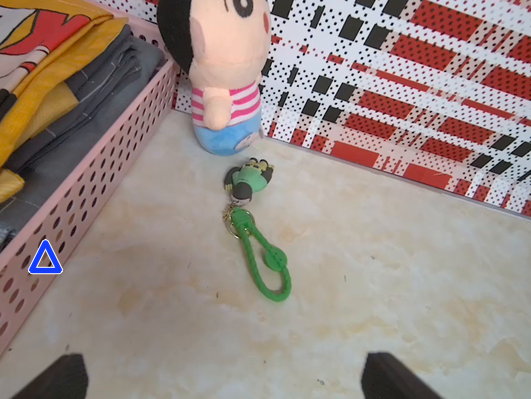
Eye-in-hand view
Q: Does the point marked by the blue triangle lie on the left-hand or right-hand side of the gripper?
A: Left.
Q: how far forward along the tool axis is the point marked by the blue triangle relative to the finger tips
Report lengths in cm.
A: About 10.7 cm.
